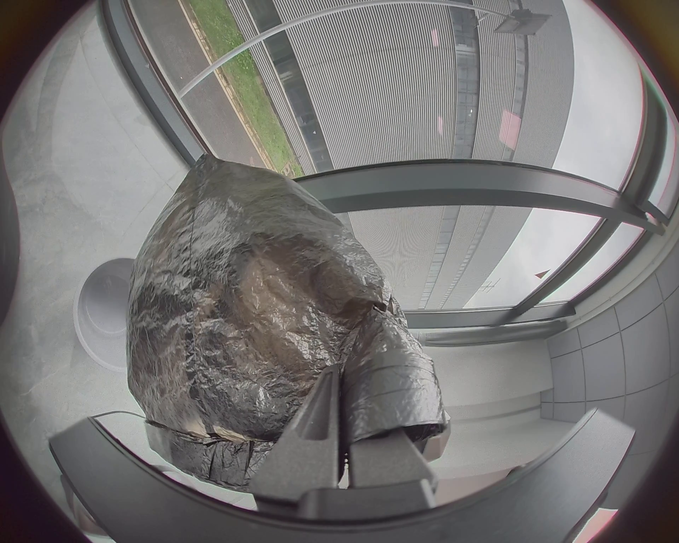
the surface at (195, 151) depth (from camera): 19.2 inches
estimated 3D distance, the surface at (449, 191) to the surface at (483, 177): 5.6 inches
depth of the surface at (483, 177): 17.2 inches
d(the surface at (311, 133), the surface at (233, 123)): 10.9 inches
